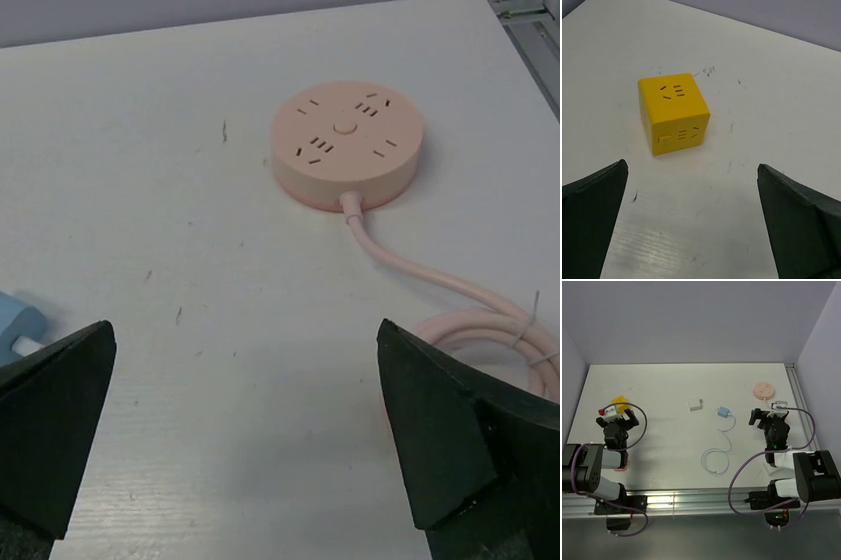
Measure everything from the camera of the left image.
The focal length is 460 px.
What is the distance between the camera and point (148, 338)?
26.1 centimeters
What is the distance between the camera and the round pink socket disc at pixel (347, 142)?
29.6 centimeters
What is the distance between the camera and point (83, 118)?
37.4 centimeters
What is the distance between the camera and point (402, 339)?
12.6 centimeters
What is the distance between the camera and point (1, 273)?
29.3 centimeters
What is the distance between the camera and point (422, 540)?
10.9 centimeters
